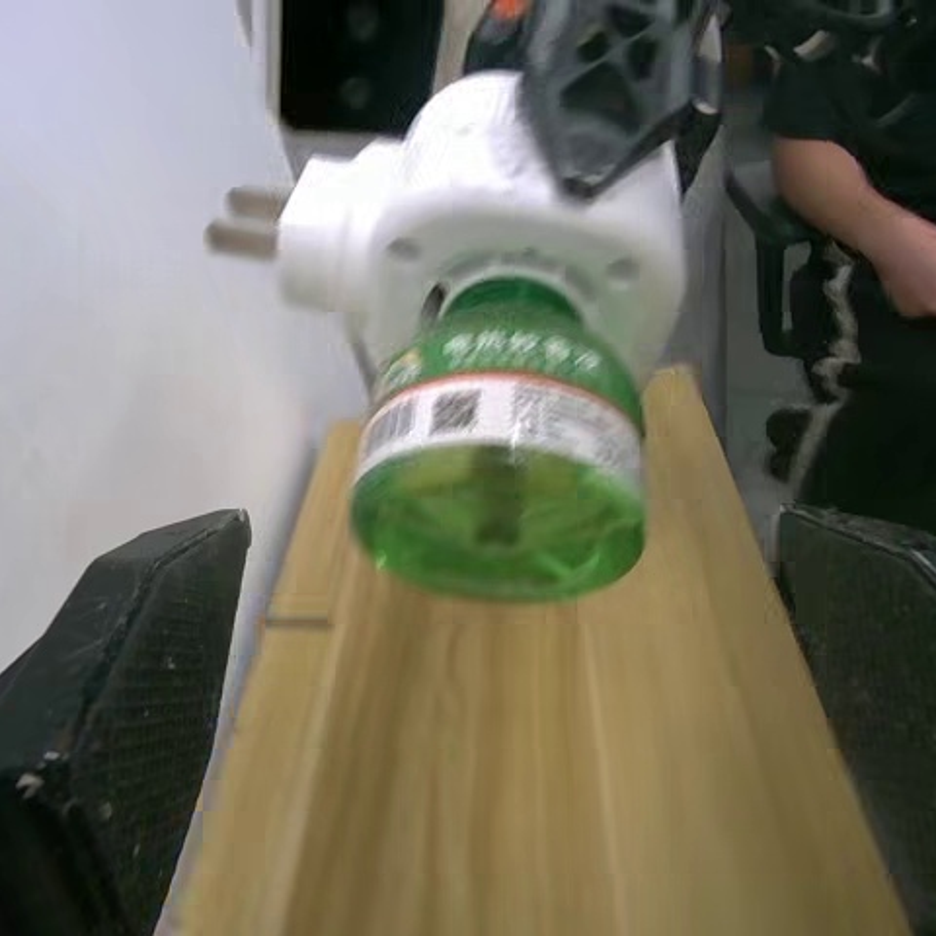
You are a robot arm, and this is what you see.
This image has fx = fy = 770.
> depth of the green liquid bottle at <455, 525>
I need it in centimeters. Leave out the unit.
9.6
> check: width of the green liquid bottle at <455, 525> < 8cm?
yes
